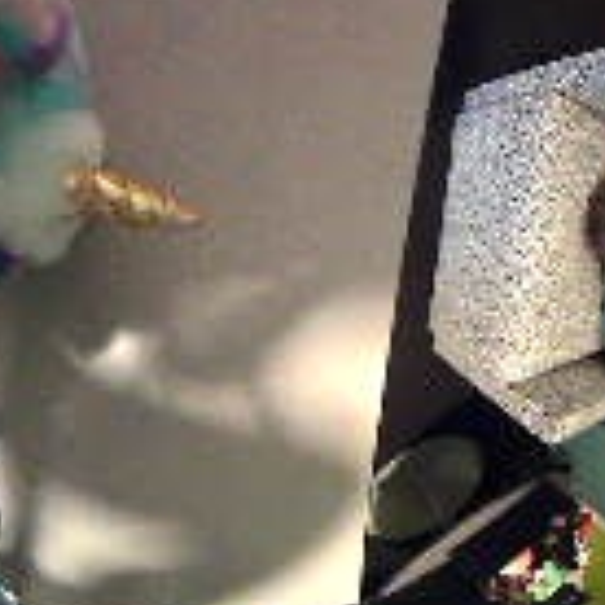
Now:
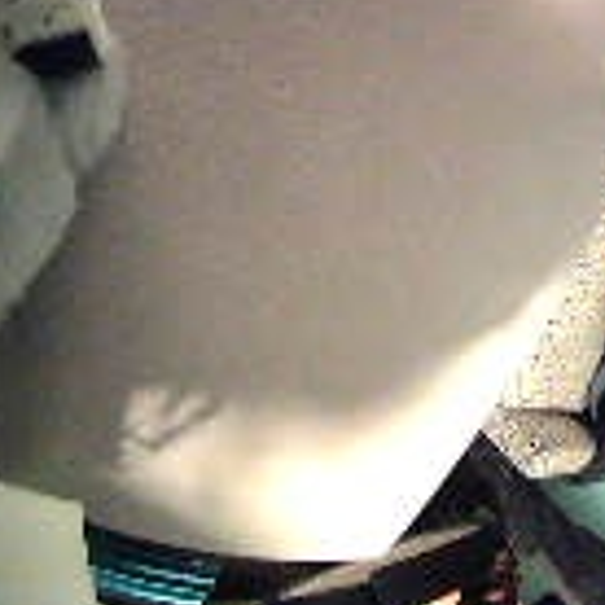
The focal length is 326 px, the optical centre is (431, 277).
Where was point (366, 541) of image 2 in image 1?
[333, 599]
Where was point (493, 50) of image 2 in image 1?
[161, 360]
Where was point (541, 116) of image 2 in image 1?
[241, 367]
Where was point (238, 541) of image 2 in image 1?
out of view
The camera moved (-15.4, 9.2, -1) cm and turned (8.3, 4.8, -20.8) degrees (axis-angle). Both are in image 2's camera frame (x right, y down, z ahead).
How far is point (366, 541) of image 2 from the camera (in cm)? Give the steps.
Same point in image 1: (333, 599)
Lens distortion: too large to triangulate
Estimated depth ≈ 15.6 cm
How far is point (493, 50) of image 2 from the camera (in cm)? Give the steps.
Same point in image 1: (161, 360)
Lens distortion: too large to triangulate
Estimated depth ≈ 10.8 cm
